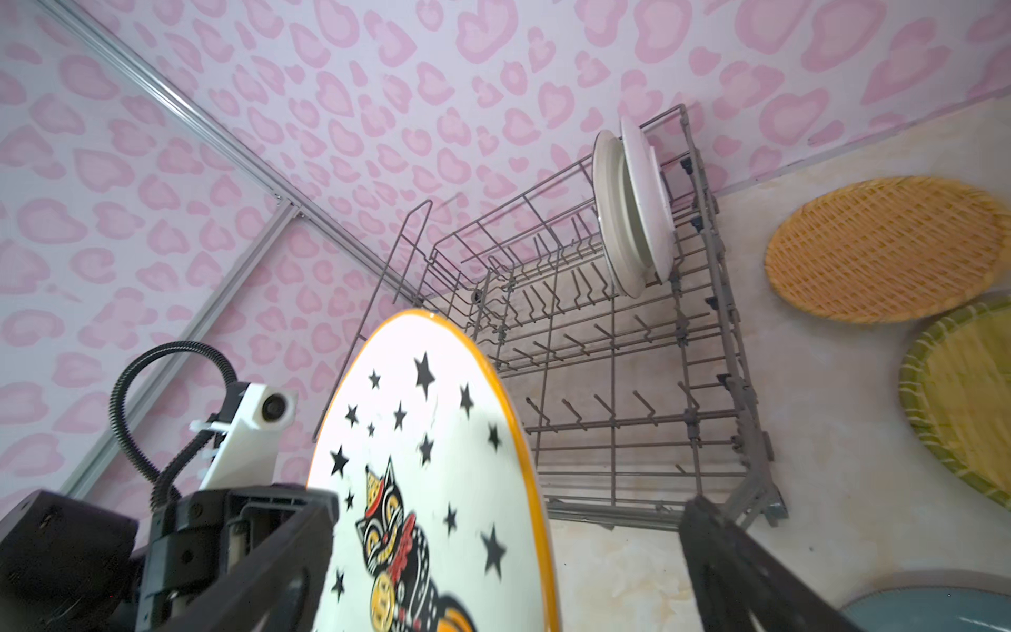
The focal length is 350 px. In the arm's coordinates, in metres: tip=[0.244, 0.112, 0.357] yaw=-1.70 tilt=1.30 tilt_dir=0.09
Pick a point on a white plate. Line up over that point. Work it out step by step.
White plate: at (651, 198)
Spot straight below the gripper: (522, 530)
Error right in the image ~ 0.073 m
Error up in the image ~ 0.317 m
Image right, in the arm's axes = (cos(yaw), sin(yaw)) = (cos(-1.70), sin(-1.70)) = (-0.129, -0.992)
Image up, in the arm's axes = (-sin(yaw), cos(yaw)) = (0.992, -0.129)
Move = error right * image right + error up * image up = 0.073 * (-0.129, -0.992) + 0.317 * (0.992, -0.129) = (0.305, -0.113) m
New position = tip + move = (0.244, 0.112) + (0.305, -0.113) = (0.549, -0.001) m
Distance to move = sqrt(0.305**2 + (-0.113)**2) = 0.325 m
Lined up before the move (within 0.02 m)? 0.325 >= 0.02, so no
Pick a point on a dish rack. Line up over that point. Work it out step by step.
Dish rack: at (640, 451)
Spot straight below the gripper: (522, 530)
Error right in the image ~ -0.058 m (as if seen from straight overhead; perspective puts the point's pixel right of the landing spot)
Error up in the image ~ 0.156 m
Image right, in the arm's axes = (cos(yaw), sin(yaw)) = (cos(-1.70), sin(-1.70)) = (-0.129, -0.992)
Image up, in the arm's axes = (-sin(yaw), cos(yaw)) = (0.992, -0.129)
Move = error right * image right + error up * image up = -0.058 * (-0.129, -0.992) + 0.156 * (0.992, -0.129) = (0.162, 0.037) m
New position = tip + move = (0.244, 0.112) + (0.162, 0.037) = (0.406, 0.149) m
Distance to move = sqrt(0.162**2 + 0.037**2) = 0.166 m
Lined up before the move (within 0.02 m)? 0.166 >= 0.02, so no
